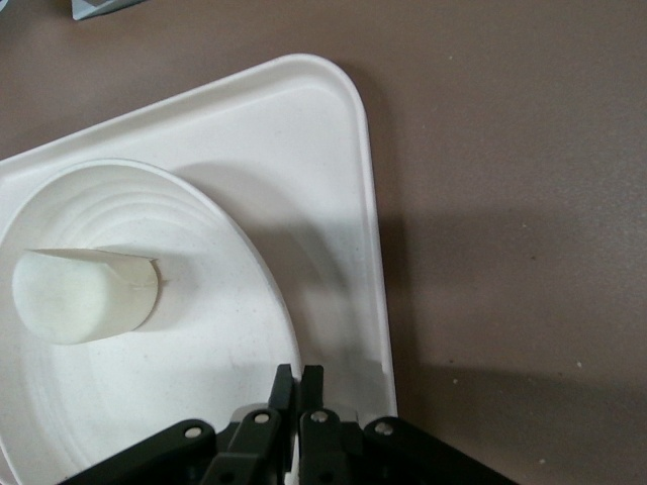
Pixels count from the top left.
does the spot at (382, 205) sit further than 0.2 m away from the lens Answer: no
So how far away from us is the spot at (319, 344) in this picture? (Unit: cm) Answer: 17.2 cm
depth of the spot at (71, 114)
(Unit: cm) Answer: 25.7 cm
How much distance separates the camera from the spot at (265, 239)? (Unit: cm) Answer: 18.4 cm
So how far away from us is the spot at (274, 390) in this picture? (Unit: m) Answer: 0.138 m
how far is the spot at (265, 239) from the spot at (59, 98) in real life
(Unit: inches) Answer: 7.7 in
